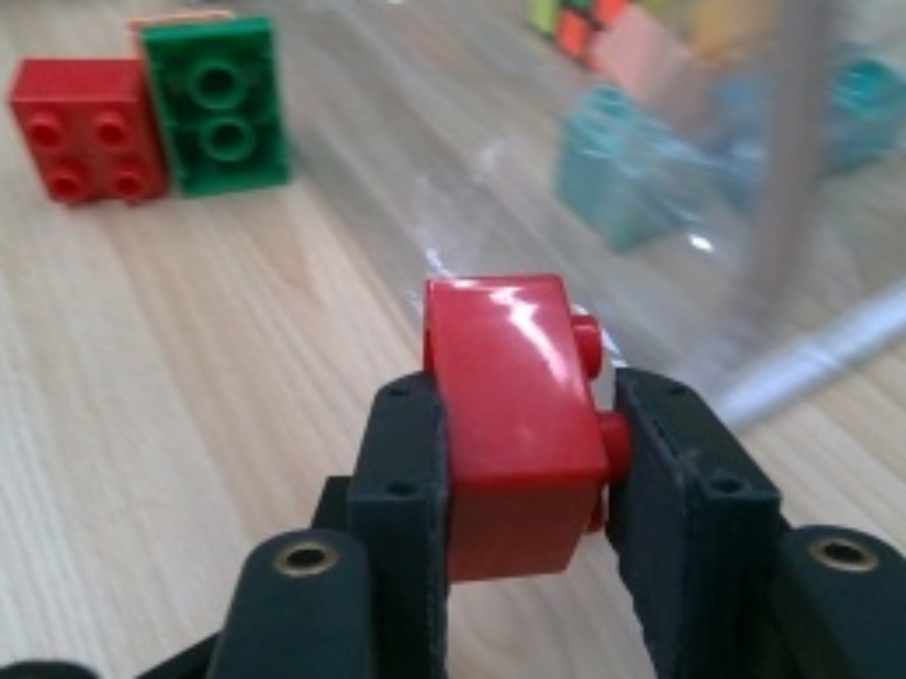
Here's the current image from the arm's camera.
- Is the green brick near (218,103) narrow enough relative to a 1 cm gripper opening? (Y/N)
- N
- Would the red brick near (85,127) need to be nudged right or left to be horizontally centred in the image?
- Right
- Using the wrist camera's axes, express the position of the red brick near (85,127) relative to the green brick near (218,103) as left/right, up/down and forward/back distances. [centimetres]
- Left by 3.3 cm, then down by 0.7 cm, then back by 0.4 cm
